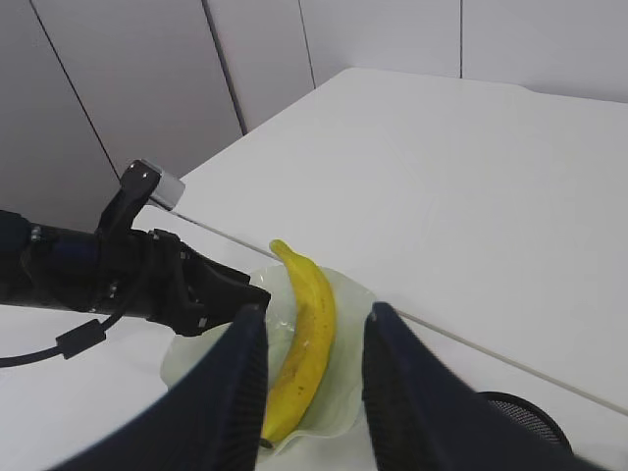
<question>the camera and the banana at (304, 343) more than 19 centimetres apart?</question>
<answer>yes</answer>
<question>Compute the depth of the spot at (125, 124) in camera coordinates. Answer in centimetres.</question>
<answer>about 140 centimetres</answer>
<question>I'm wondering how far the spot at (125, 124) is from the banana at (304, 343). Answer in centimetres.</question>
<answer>about 114 centimetres</answer>
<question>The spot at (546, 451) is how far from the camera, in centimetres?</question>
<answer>about 6 centimetres</answer>
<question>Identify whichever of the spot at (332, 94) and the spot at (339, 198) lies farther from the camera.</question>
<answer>the spot at (332, 94)</answer>
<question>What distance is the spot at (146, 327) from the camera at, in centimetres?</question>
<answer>about 59 centimetres</answer>
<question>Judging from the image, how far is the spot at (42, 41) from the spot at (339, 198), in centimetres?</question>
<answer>about 94 centimetres</answer>
